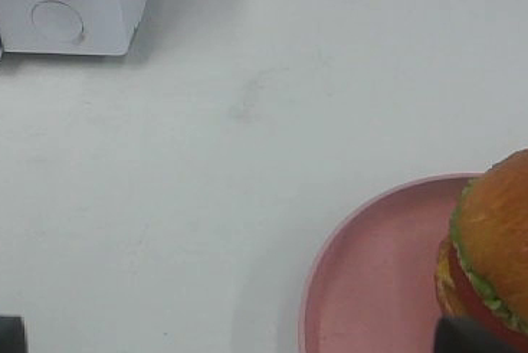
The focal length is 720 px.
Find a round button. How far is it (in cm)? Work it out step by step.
Position in the image: (61, 25)
Edge pixels: (40, 3), (76, 40)
Apparent size = √((76 - 40)² + (40 - 3)²) = 52 px
Real size ≈ 3.5 cm
Depth = focal length × real size / apparent size = 720 × 3.5 / 52 = 48.5 cm
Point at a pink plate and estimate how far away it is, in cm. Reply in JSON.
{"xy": [370, 313], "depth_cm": 39.4}
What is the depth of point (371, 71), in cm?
53.2
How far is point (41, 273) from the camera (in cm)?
42.3
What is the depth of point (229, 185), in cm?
46.3
